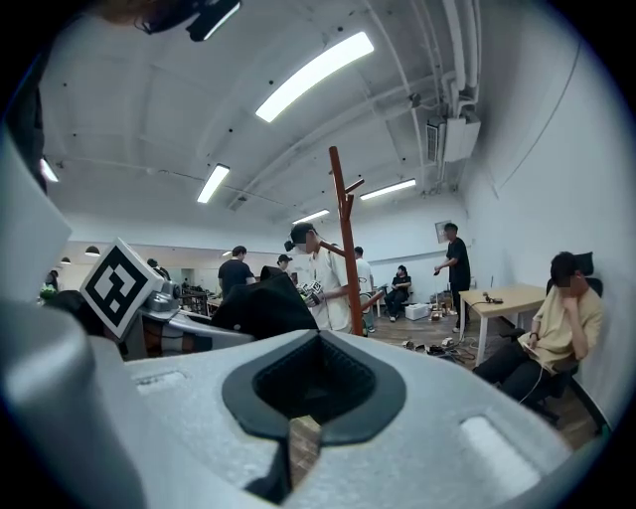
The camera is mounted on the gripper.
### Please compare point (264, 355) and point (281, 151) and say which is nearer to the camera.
Point (264, 355)

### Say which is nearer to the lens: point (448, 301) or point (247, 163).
Point (247, 163)

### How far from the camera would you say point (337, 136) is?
~1.94m

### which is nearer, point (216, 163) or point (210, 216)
Point (216, 163)

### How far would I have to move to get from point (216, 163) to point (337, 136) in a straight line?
~2.19m

